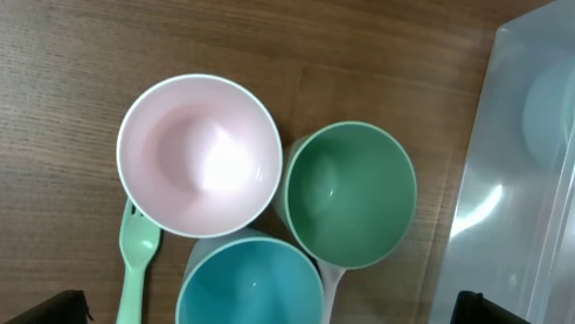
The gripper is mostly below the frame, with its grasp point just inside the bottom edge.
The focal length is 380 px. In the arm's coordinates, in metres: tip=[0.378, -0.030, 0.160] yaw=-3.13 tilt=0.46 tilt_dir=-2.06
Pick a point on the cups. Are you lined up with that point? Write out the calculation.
Cups: pixel (348, 192)
Going straight down, the gripper lands at: (226, 234)
Offset right in the image: about 0.092 m
Offset up in the image: about 0.012 m
Image right, in the arm's axes = (cos(yaw), sin(yaw)) = (cos(-3.13), sin(-3.13)) = (-1.000, -0.012)
Image up, in the arm's axes = (-sin(yaw), cos(yaw)) = (0.012, -1.000)
Move = offset right * image right + offset up * image up = 0.092 * (-1.000, -0.012) + 0.012 * (0.012, -1.000) = (-0.092, -0.013) m
Target = tip + move = (0.378, -0.030) + (-0.092, -0.013) = (0.286, -0.043) m
Length of the move = sqrt((-0.092)^2 + (-0.013)^2) = 0.093 m
Lined up (within 0.02 m)? 0.093 >= 0.02, so no
